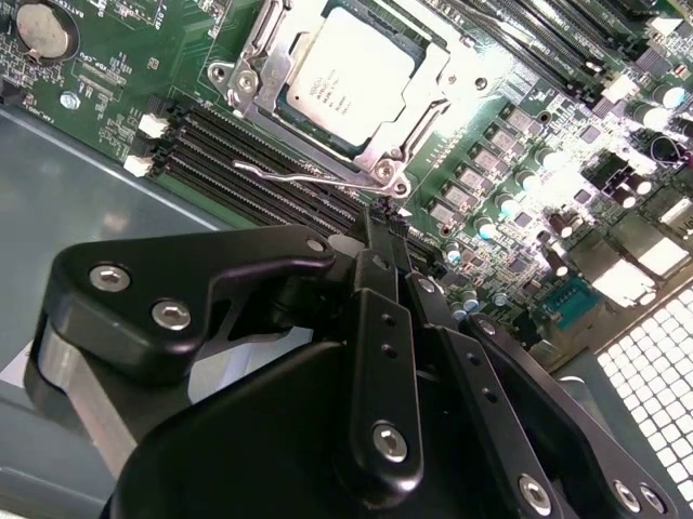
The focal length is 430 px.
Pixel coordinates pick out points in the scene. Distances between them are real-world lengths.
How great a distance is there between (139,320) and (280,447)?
1.16 inches

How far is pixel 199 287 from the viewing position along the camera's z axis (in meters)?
0.080

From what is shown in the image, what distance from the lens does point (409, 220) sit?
21.0 cm

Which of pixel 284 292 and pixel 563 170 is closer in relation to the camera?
pixel 284 292

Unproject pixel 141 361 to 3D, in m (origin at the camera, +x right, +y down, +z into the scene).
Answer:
(-0.032, 0.016, 0.066)

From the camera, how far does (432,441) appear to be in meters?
0.077

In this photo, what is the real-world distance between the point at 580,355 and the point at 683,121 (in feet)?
0.372

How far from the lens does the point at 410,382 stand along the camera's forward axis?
78 millimetres

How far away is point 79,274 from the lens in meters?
0.069

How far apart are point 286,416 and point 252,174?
14.9 centimetres

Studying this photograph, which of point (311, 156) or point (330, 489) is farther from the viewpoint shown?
point (311, 156)

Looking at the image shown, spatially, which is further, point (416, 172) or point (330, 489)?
point (416, 172)

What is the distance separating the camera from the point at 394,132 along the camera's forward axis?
0.182 meters

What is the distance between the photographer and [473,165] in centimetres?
19.3

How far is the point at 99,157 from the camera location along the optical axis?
0.199 m

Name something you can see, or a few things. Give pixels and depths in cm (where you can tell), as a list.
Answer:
- thin wire locking lever (312, 178)
- cpu cover (428, 93): 17.4 cm

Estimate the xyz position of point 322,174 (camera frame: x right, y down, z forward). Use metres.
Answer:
(-0.011, -0.039, 0.200)

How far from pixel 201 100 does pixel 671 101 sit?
0.635 feet
